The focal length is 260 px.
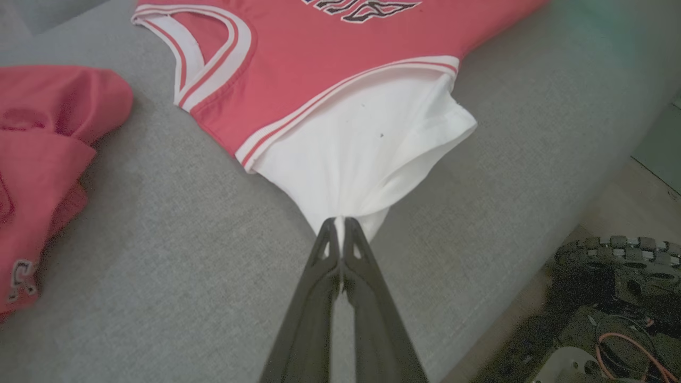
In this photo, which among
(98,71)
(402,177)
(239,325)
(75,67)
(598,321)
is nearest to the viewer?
(402,177)

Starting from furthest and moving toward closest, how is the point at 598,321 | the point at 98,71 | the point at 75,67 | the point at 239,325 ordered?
the point at 598,321 > the point at 75,67 > the point at 98,71 > the point at 239,325

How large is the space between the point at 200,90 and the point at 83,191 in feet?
0.340

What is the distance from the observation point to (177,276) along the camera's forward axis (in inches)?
6.13

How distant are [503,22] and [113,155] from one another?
33.2 centimetres

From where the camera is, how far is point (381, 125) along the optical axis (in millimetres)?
144

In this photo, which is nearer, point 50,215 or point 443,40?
point 50,215

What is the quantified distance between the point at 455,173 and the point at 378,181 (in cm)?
10.3

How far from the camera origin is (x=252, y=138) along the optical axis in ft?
0.565

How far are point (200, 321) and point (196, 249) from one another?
0.140 feet

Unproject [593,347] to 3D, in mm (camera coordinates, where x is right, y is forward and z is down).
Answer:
(360, 349, 206)

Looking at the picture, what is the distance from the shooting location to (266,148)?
164 millimetres

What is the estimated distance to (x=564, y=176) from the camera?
8.47 inches

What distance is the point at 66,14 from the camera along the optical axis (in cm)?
34.6

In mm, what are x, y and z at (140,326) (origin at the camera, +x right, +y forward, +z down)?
(-116, 146, 72)

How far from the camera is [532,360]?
36.4 centimetres

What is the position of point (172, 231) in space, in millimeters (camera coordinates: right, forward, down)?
(-107, 164, 18)

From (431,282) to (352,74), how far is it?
15.8 centimetres

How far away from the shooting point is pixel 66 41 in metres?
0.234

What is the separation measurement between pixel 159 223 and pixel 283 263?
84mm

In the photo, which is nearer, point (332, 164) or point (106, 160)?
point (332, 164)

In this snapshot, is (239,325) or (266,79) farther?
(266,79)

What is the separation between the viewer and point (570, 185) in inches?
8.48
